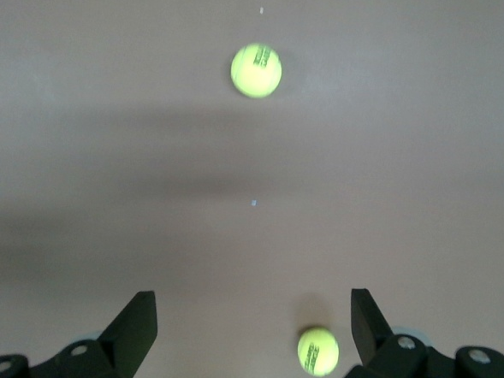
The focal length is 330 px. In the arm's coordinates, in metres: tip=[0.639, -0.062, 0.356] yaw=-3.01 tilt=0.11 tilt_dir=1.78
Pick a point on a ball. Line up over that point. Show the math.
Ball: at (255, 72)
Going straight down, the gripper lands at: (264, 162)
Gap right in the image: about -0.008 m
Gap up in the image: about 0.129 m
Image right, in the arm's axes = (cos(yaw), sin(yaw)) = (cos(-3.01), sin(-3.01)) = (-0.991, -0.131)
Image up, in the arm's axes = (-sin(yaw), cos(yaw)) = (0.131, -0.991)
Move = gap right * image right + gap up * image up = -0.008 * (-0.991, -0.131) + 0.129 * (0.131, -0.991) = (0.025, -0.127) m
New position = tip + move = (0.639, -0.062) + (0.025, -0.127) = (0.664, -0.189) m
Distance to move = sqrt(0.025^2 + (-0.127)^2) = 0.129 m
Lined up before the move (within 0.02 m)? 0.129 >= 0.02, so no
